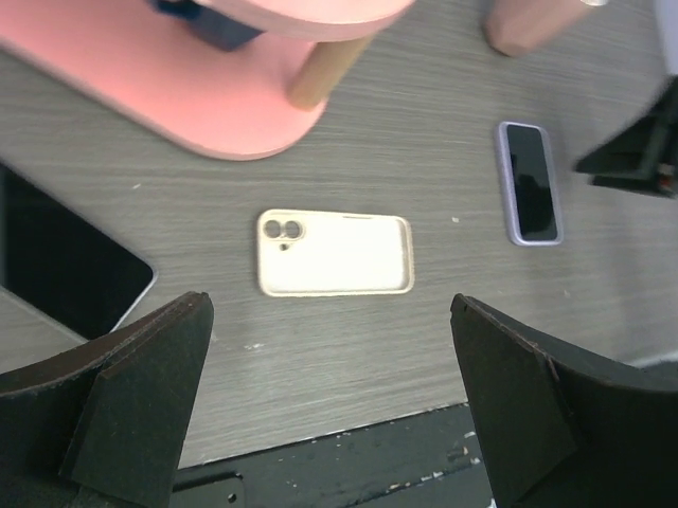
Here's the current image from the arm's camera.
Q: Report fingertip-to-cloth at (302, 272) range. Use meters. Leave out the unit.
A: not found
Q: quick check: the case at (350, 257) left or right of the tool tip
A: right
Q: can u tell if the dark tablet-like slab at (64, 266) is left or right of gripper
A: left
